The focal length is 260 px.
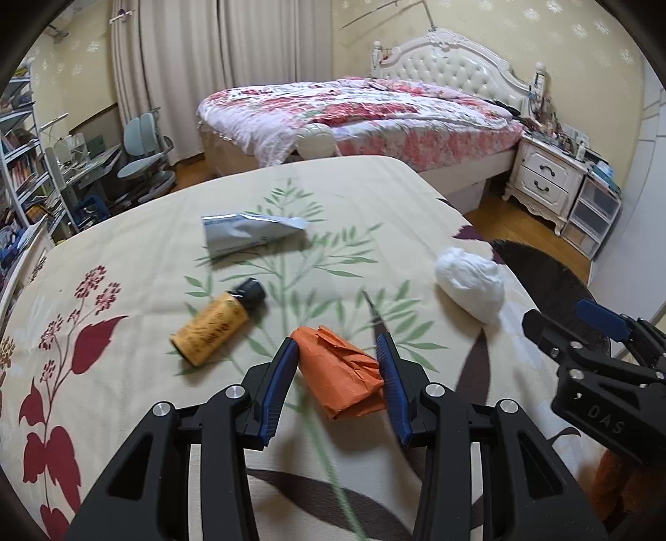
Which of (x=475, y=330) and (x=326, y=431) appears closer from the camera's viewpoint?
(x=326, y=431)

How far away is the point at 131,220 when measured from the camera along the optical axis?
11.10 inches

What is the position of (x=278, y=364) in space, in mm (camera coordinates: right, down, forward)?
(-22, 33, 94)

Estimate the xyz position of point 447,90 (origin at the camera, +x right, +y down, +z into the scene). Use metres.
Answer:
(0.783, -1.313, 1.280)

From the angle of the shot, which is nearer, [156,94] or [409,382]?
[409,382]

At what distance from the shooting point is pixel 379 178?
0.314 metres

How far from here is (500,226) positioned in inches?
52.04

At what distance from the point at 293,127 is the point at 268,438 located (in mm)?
659

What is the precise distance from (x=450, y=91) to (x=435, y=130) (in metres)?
1.024

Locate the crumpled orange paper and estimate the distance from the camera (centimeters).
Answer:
(341,374), 10.6 centimeters

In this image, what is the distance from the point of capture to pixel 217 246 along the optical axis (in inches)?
7.76

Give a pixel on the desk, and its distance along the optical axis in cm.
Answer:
[124, 258], 22.1 cm

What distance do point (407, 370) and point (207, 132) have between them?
1.886 meters

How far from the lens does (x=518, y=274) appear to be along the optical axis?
341 millimetres

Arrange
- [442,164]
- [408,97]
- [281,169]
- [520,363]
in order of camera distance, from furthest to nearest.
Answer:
[408,97] → [442,164] → [281,169] → [520,363]

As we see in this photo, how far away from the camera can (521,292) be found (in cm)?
18.5

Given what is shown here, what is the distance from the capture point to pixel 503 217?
54.55 inches

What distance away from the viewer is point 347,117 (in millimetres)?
604

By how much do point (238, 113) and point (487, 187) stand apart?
5.337 ft
